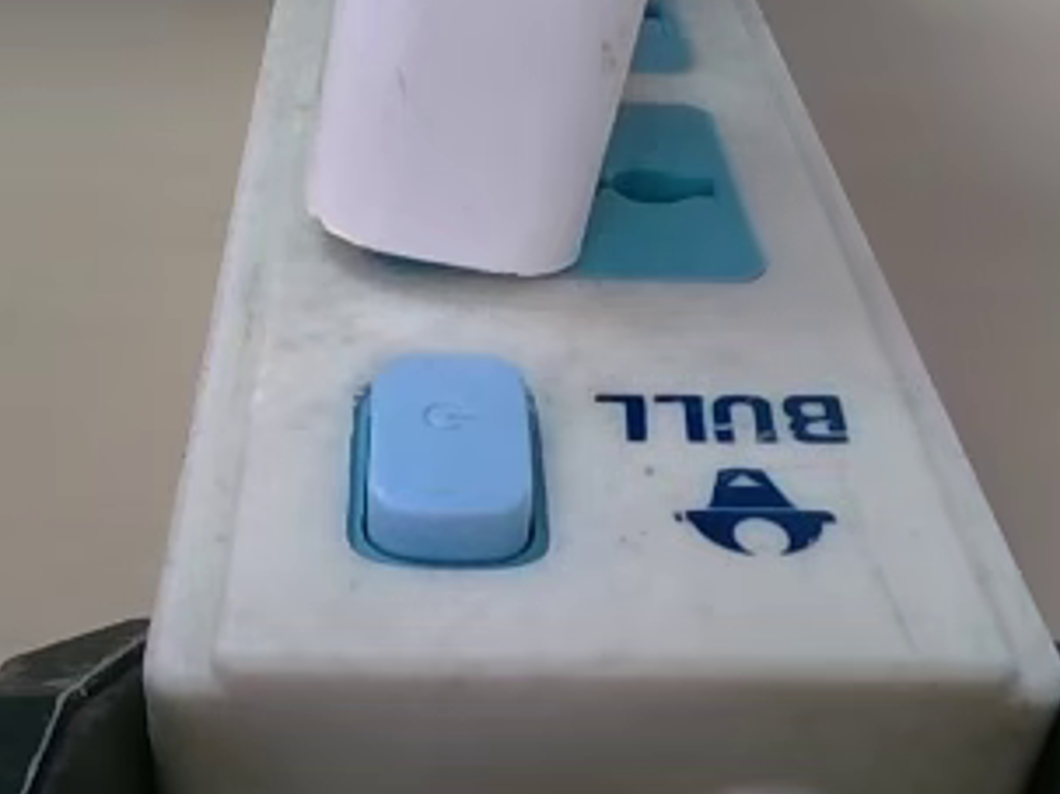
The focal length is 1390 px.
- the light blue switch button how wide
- 10 millimetres
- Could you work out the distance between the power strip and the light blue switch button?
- 12 millimetres
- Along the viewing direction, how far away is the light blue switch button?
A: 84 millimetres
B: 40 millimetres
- A: 84 millimetres
